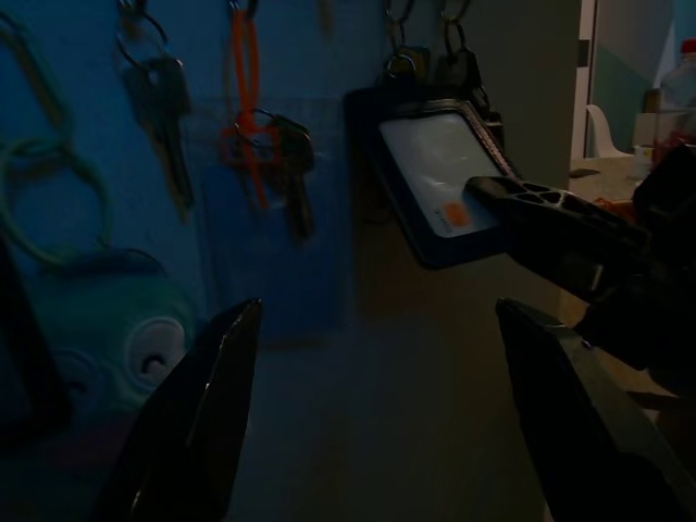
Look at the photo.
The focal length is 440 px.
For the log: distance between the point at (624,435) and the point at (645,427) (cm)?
0.4
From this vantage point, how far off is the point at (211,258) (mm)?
196
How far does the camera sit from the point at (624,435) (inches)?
2.5
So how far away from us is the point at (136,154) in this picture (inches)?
6.7
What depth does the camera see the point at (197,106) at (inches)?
7.0
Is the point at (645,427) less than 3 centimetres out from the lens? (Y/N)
N
